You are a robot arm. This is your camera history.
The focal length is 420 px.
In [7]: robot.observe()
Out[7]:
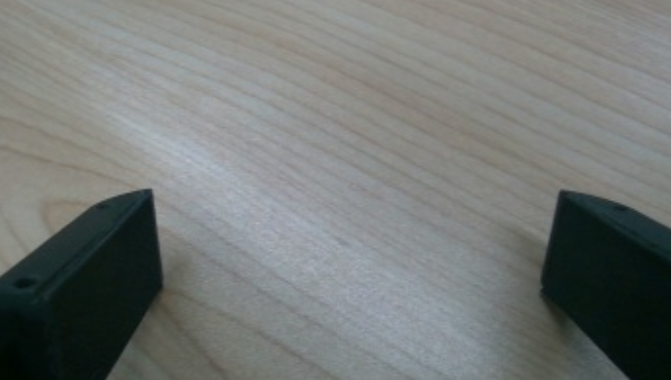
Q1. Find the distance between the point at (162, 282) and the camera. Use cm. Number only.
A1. 9.6

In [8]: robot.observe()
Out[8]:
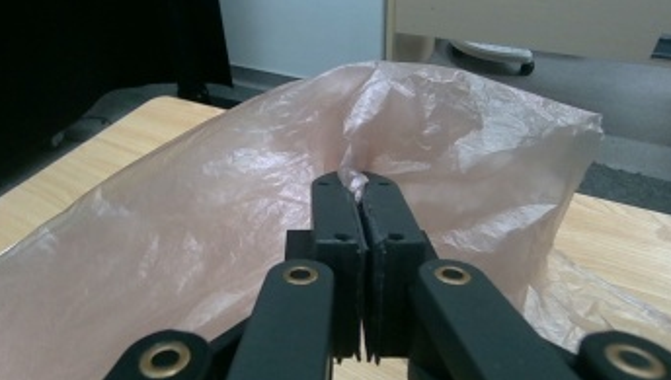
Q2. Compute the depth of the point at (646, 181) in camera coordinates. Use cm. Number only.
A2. 133.4

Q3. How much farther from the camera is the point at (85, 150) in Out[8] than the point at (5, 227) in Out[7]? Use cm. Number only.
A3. 45.8

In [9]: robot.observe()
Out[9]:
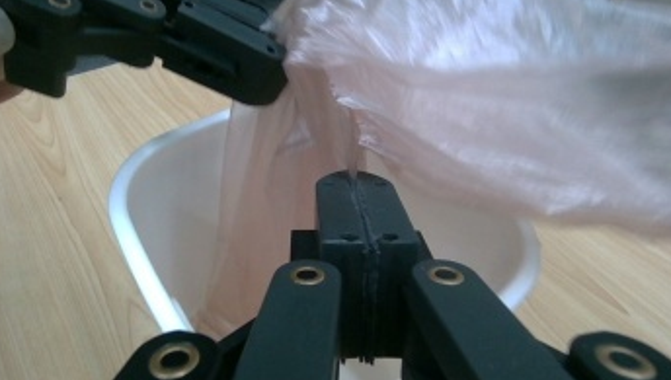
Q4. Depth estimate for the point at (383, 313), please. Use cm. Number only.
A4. 7.9

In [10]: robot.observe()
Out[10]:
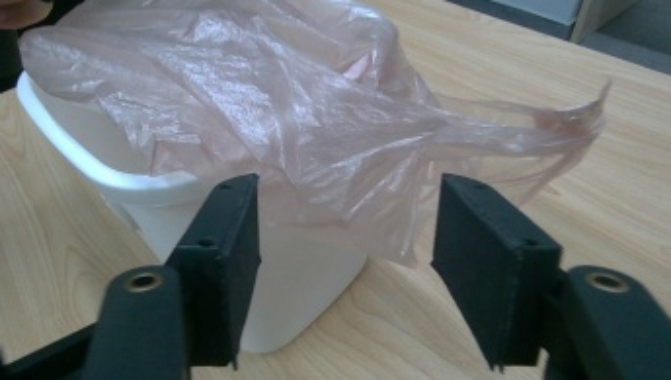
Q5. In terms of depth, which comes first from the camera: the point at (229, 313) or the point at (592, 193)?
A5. point at (229, 313)

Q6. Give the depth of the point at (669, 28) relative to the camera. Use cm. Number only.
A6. 145.8

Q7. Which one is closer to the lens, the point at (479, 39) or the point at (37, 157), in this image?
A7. point at (37, 157)

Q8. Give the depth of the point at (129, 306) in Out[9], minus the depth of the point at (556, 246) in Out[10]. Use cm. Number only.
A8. 20.3

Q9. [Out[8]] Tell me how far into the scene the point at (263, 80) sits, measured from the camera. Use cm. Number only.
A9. 184.4

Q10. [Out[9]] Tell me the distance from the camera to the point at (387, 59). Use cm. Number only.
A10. 11.9

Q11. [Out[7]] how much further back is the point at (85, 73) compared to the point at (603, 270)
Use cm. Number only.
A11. 4.9

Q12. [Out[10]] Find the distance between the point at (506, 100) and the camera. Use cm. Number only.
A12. 37.3

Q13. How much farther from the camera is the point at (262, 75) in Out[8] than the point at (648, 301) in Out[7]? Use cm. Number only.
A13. 178.2

